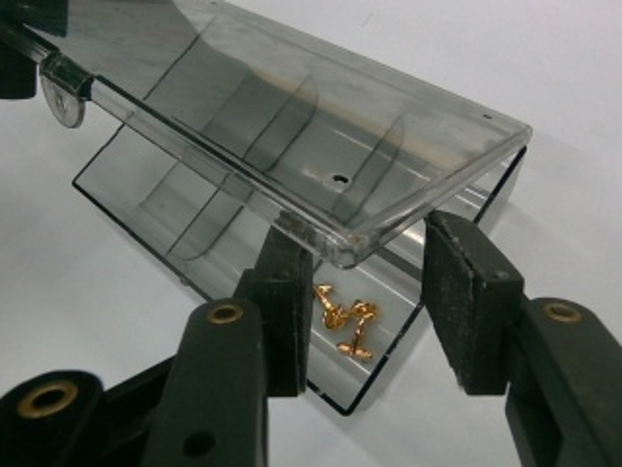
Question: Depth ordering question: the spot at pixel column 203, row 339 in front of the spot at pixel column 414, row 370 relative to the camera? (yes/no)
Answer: Yes.

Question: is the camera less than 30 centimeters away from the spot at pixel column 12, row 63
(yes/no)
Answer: Yes.

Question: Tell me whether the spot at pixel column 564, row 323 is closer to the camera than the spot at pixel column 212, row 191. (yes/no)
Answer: Yes.

